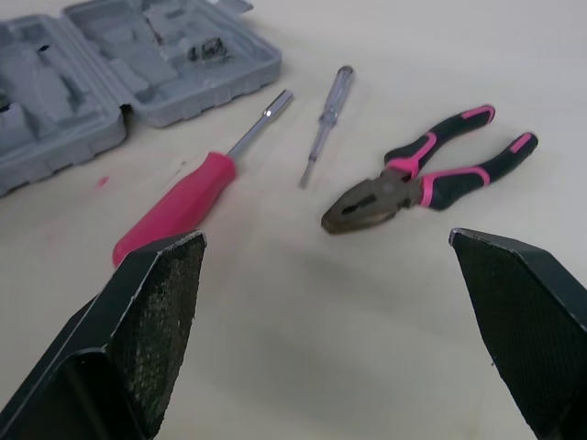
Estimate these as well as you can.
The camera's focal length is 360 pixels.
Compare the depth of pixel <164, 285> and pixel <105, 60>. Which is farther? Pixel <105, 60>.
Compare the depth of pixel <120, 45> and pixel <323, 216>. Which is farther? Pixel <120, 45>.
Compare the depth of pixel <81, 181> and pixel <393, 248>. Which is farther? Pixel <81, 181>.
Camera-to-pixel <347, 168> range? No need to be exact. 223 mm.
